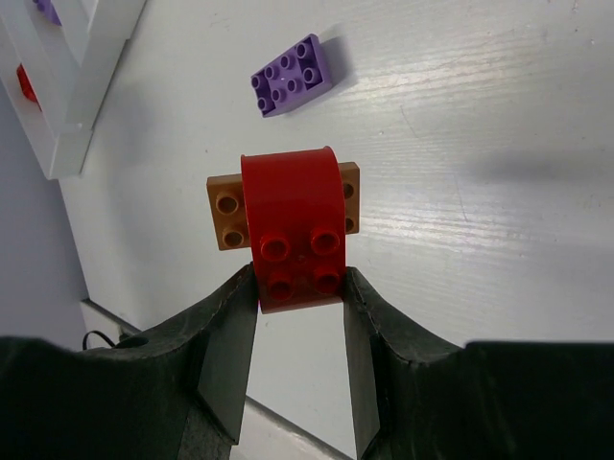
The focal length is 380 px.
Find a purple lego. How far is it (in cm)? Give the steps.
Location: (297, 77)
Opposite edges: (279, 56), (303, 102)
Size in pixels = √((303 − 279)² + (102 − 56)²) = 52 px
True size ≈ 3.4 cm
Distance = focal length × true size / size in pixels = 380 × 3.4 / 52 = 24.8 cm
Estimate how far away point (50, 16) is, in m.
0.478
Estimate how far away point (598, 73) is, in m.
0.162
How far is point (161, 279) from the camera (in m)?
0.507
